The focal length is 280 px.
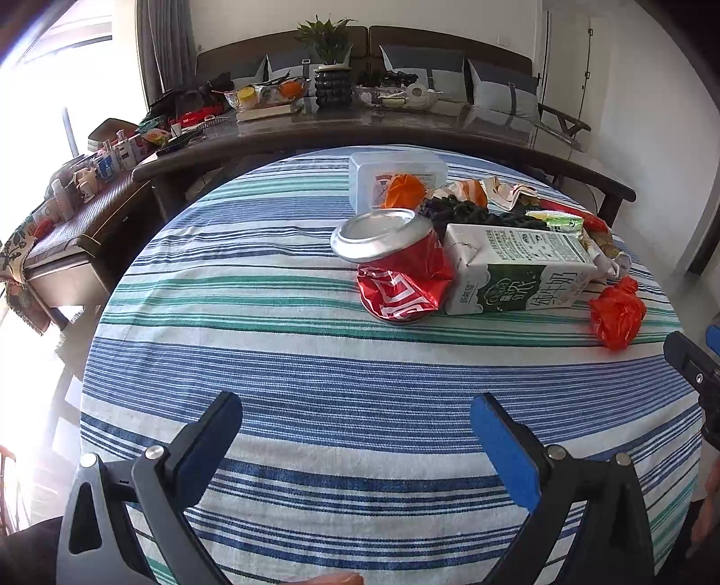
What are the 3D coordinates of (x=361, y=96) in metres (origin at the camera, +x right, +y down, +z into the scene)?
(0.017, -0.542, 0.544)

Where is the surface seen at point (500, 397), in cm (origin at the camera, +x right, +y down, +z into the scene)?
(8.2, 4.9, 13.5)

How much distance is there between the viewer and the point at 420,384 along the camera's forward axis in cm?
14.3

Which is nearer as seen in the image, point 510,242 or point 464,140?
point 510,242

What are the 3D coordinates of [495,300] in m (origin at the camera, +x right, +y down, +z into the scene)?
(0.092, -0.006, 0.163)

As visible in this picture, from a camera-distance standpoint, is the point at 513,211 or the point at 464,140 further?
the point at 464,140

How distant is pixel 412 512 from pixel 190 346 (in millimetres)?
161

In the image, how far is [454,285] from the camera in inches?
6.02

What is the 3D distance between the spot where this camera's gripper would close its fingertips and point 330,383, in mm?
18

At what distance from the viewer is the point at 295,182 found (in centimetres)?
31.6

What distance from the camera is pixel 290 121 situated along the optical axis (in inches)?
18.96

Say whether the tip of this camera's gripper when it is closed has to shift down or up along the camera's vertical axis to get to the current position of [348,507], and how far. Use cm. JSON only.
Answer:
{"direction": "down", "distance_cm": 5.4}

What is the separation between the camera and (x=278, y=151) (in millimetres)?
433

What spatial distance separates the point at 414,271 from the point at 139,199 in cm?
82.4

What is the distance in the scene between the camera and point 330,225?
0.802 feet

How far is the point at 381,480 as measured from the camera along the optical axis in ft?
0.356

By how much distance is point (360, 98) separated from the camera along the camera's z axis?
0.548m

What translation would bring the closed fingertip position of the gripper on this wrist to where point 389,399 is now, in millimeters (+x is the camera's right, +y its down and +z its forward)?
(18, 11, 7)

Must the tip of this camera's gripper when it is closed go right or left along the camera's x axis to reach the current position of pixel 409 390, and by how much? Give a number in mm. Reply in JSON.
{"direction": "right", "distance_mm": 29}

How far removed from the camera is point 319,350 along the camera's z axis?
158 mm

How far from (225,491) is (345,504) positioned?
58 millimetres

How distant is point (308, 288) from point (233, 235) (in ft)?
0.363

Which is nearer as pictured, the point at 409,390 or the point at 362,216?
the point at 409,390

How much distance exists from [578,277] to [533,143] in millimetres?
565

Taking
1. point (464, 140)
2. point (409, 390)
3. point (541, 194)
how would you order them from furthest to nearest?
point (464, 140) → point (541, 194) → point (409, 390)

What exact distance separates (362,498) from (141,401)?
14.3 cm

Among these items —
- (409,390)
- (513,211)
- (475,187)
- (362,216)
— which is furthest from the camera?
(513,211)
